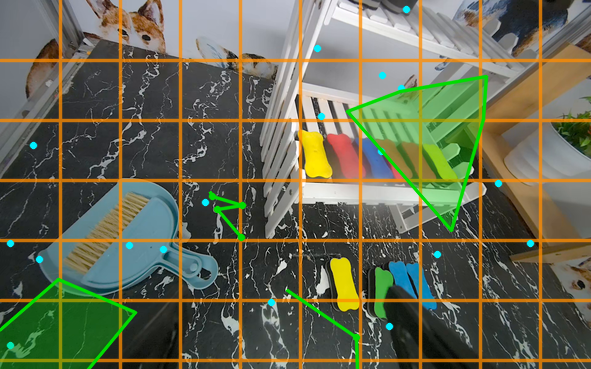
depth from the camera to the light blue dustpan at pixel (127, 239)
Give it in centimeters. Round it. Approx. 27 centimetres.
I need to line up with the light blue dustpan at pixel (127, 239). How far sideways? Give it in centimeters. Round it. 21 centimetres to the left.
